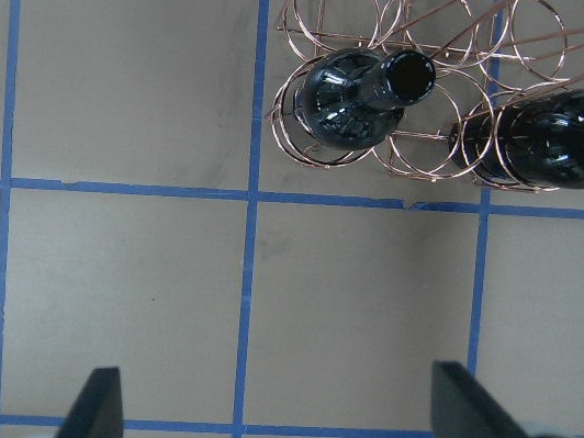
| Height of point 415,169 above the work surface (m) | 0.017 |
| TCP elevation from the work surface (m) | 0.353 |
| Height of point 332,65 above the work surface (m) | 0.164 |
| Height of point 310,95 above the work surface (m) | 0.155 |
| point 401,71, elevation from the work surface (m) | 0.253 |
